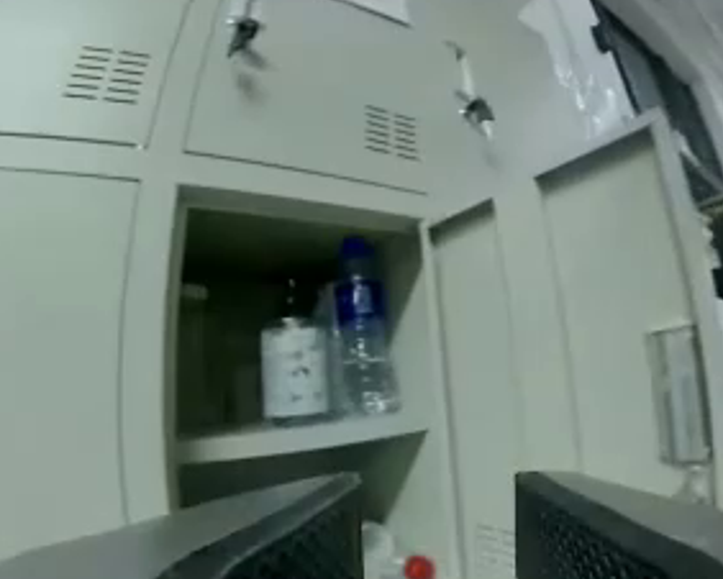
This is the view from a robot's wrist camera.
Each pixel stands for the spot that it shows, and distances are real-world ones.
Straight-line distance, point (219, 73) to point (498, 485): 491 mm.
Taking depth into account, point (557, 170) and point (214, 385) are 467 mm apart.
Measured from the camera, the farther of point (370, 175) and point (557, 170) is point (370, 175).
The distance from point (483, 490) to point (370, 175) is 342 mm.
